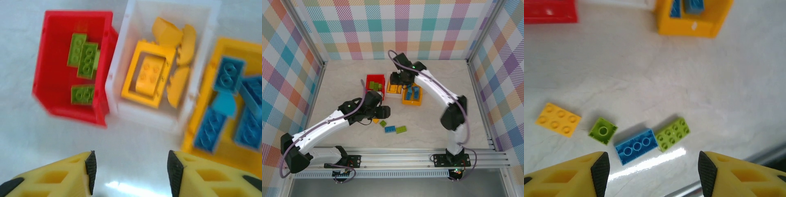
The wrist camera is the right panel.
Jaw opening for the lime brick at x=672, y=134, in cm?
Around 3.4 cm, I'd say.
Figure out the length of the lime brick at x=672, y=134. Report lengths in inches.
2.4 in, roughly.
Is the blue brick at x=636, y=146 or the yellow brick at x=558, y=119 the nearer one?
Looks like the yellow brick.
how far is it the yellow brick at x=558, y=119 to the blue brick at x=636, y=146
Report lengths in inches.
About 4.7 in apart.
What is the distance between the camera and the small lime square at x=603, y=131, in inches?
Its depth is about 9.4 in.
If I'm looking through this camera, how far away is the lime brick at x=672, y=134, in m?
0.275 m from the camera.
